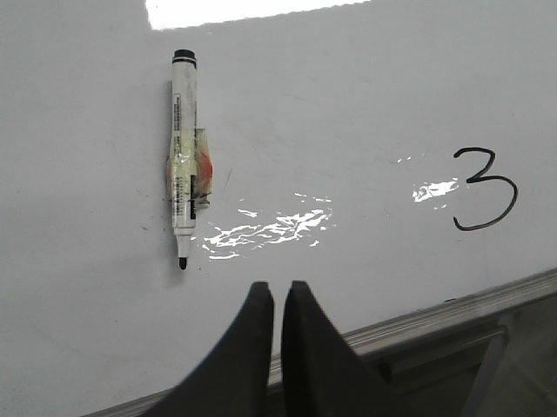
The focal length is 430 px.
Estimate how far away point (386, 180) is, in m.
0.324
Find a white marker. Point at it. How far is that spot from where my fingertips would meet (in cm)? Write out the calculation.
Where the fingertips would meet: at (277, 312), depth ≈ 11.6 cm
White marker: at (184, 155), depth ≈ 26.5 cm
Ahead = object depth - fingertip depth = 26.5 - 11.6 = 14.9 cm
Right of the fingertips ≈ -5.8 cm
Down from the fingertips ≈ -5.5 cm
Straight-line distance = √(ahead² + right² + down²) = √(14.9² + (-5.8)² + (-5.5)²) = 16.9 cm
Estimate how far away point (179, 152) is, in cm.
26.6
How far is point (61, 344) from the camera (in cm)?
26.5
